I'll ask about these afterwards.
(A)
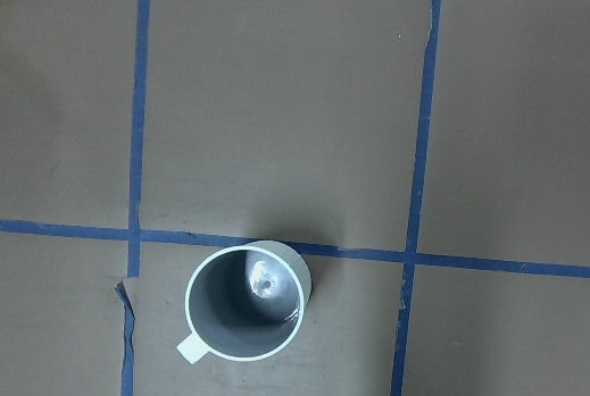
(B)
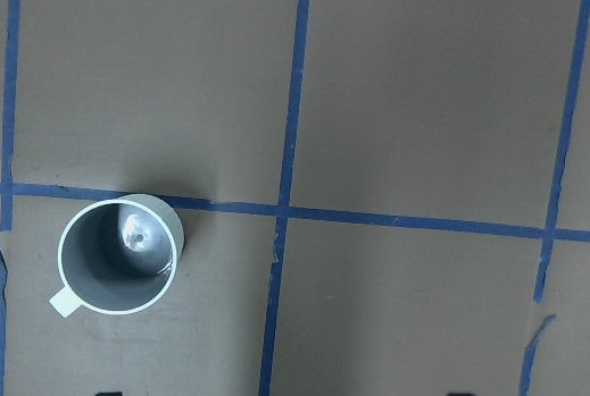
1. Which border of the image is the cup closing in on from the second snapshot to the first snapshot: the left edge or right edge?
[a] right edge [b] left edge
a
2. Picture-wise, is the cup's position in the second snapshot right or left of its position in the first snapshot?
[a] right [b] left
b
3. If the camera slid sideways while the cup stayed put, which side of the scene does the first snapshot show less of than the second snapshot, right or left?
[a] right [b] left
a
